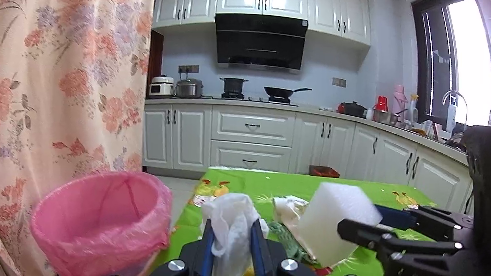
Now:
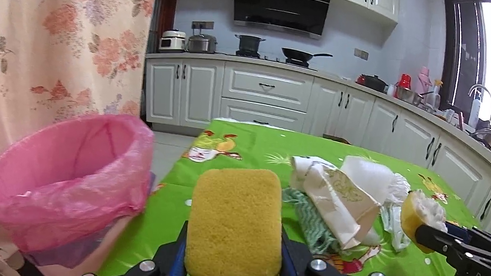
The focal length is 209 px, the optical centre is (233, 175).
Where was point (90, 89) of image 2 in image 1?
[102, 145]
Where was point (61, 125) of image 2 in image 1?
[86, 179]
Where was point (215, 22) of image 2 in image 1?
[200, 65]
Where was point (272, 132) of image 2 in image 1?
[258, 175]
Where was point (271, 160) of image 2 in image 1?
[259, 200]
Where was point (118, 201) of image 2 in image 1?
[155, 239]
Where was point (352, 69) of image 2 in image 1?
[332, 98]
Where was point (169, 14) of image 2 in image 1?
[157, 59]
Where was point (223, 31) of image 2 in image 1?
[208, 74]
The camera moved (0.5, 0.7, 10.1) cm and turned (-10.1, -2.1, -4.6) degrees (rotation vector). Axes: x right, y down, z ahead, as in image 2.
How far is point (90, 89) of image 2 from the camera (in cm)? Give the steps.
Same point in image 1: (102, 145)
Lens distortion: too large to triangulate
Depth by eye ≈ 36.8 cm
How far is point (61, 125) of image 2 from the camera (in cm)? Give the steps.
Same point in image 1: (86, 179)
Lens distortion: too large to triangulate
Depth by eye ≈ 25.4 cm
